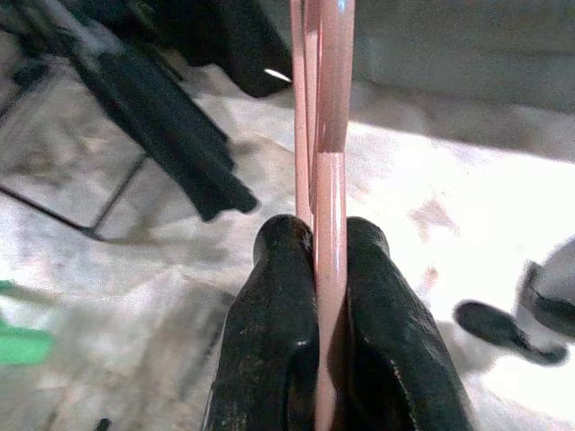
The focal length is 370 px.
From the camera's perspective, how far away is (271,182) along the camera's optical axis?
3.351 feet

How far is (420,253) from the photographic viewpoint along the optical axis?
82.7 cm

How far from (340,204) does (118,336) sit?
99.8 centimetres

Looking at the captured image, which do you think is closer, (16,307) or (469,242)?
(469,242)

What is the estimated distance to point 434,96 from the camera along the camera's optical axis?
1030mm

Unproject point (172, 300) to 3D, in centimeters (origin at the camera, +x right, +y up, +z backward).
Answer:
(-30.0, -21.3, -91.0)

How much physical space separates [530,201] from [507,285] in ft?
0.740

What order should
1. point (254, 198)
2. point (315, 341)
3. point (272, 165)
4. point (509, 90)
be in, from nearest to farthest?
point (315, 341) → point (254, 198) → point (509, 90) → point (272, 165)

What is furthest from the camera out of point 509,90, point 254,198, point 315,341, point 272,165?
point 272,165

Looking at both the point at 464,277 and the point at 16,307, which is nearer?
the point at 464,277

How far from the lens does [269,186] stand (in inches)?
40.14

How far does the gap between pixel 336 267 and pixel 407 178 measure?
91.9 centimetres

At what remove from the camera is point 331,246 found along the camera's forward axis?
0.221 ft

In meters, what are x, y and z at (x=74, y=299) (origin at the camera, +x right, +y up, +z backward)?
(-0.596, -0.231, -0.992)

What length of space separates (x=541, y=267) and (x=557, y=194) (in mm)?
485

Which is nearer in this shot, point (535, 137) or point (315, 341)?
point (315, 341)

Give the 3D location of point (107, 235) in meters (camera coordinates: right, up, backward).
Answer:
(-0.534, -0.060, -1.052)

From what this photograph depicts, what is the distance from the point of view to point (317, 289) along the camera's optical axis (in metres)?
0.066

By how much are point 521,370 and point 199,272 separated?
2.341 ft

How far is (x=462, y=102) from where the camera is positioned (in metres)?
0.949

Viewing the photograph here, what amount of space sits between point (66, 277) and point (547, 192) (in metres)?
1.263

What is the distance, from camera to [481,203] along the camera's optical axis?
33.93 inches

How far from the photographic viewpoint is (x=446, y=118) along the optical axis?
3.260ft
